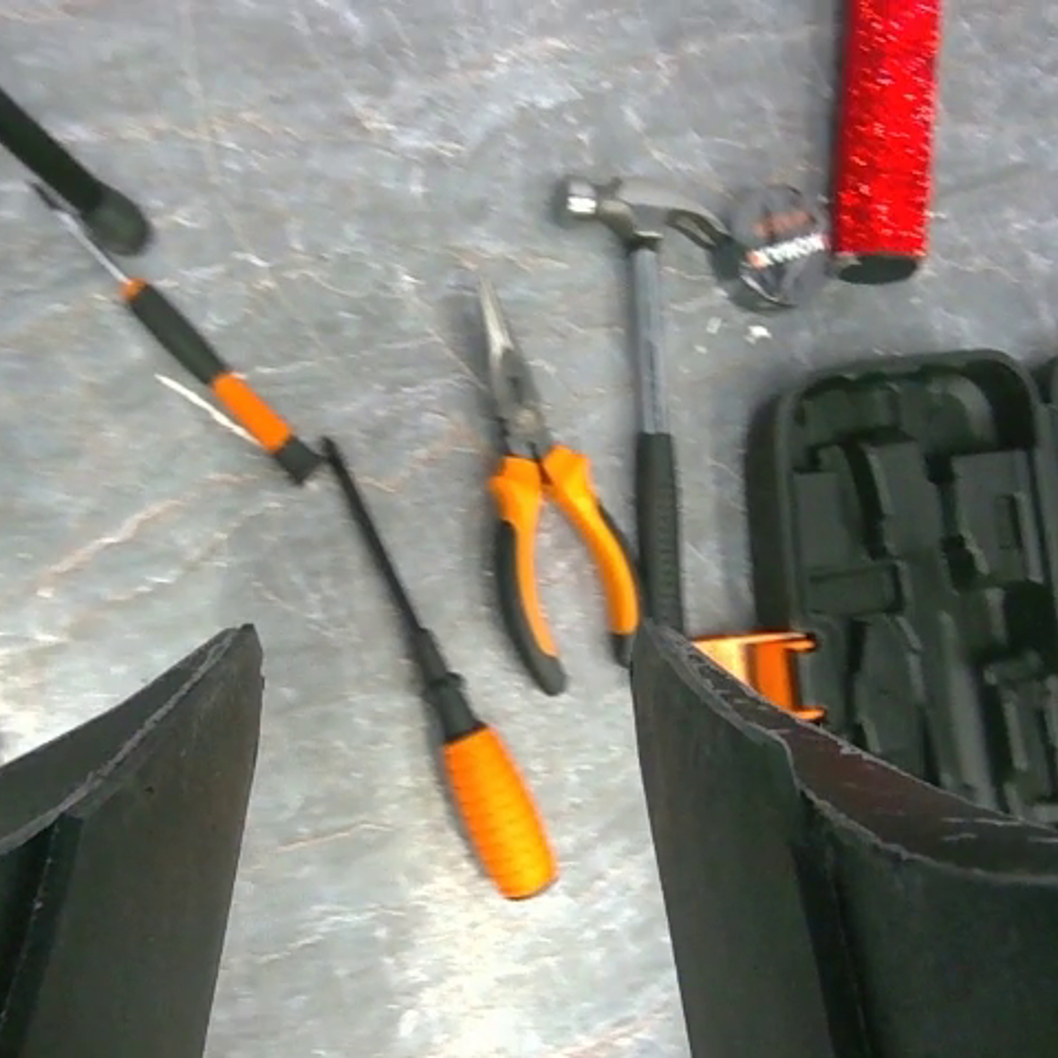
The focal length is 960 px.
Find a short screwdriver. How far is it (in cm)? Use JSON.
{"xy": [162, 320], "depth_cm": 34.0}
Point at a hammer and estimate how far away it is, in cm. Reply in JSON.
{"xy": [635, 208], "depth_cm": 39.1}
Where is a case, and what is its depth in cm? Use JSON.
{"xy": [1019, 527], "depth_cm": 42.8}
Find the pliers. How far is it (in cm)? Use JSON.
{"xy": [545, 463], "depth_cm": 37.2}
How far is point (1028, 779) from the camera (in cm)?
42.4
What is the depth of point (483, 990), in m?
0.37
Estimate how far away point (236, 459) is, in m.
0.35
